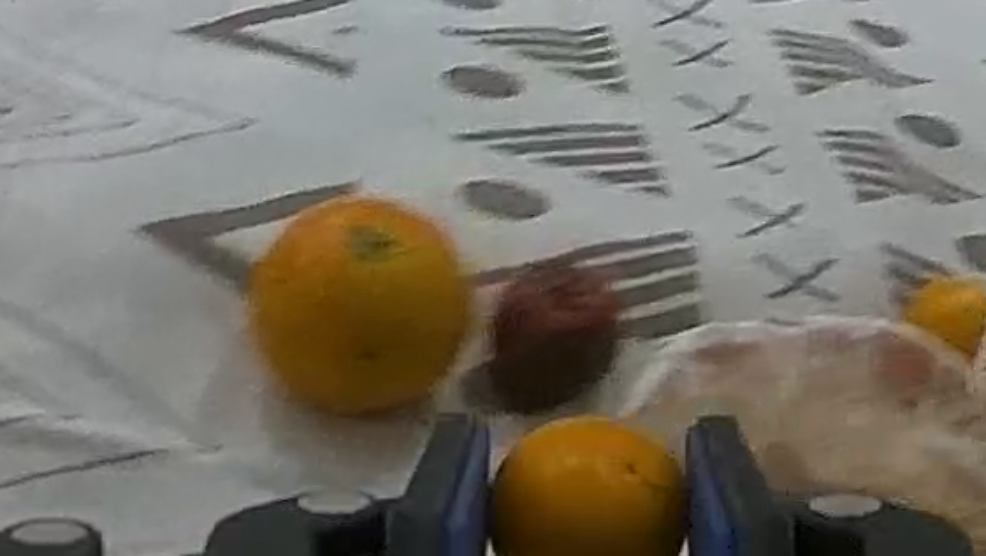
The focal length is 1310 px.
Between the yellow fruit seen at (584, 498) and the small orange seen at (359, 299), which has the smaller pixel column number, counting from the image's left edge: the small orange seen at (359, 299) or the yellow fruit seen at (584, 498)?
the small orange

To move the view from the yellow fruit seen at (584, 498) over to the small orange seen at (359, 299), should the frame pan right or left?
left

